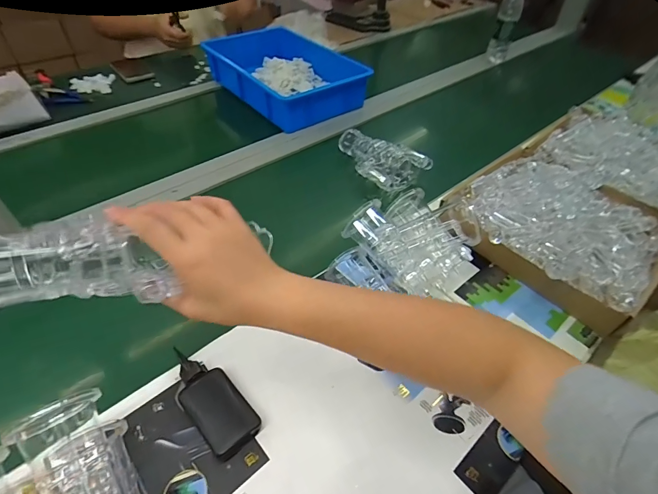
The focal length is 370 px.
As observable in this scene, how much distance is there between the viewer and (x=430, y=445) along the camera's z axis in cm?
41.2

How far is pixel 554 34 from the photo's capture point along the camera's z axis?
1.538 metres

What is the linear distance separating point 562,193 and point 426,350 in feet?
1.379

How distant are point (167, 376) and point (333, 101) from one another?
702 mm

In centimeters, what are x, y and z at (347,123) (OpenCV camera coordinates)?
(4.9, -32.1, 96.3)

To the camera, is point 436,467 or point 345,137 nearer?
point 436,467

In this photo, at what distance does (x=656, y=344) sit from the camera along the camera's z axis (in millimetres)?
573

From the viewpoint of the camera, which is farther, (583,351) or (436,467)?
(583,351)

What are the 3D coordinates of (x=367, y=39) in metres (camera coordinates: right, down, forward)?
(0.153, -0.813, 1.446)

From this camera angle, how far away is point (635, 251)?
0.537 metres

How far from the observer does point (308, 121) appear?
859 mm

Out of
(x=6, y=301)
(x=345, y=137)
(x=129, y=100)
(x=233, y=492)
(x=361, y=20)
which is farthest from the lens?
(x=361, y=20)

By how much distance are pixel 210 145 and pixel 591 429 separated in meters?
1.312

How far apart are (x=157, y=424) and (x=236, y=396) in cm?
9.0

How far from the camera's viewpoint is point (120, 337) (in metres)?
0.870

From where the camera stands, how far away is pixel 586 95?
1.354 m

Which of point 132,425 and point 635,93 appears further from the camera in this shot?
point 635,93

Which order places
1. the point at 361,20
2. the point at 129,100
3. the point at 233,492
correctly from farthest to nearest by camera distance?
the point at 361,20
the point at 129,100
the point at 233,492

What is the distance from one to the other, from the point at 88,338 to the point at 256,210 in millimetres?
475

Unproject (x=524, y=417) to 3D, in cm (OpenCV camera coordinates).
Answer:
(15.7, 13.6, 29.3)

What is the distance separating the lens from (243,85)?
0.919 metres

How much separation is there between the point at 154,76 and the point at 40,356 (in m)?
0.759

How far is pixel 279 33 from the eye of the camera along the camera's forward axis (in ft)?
3.446
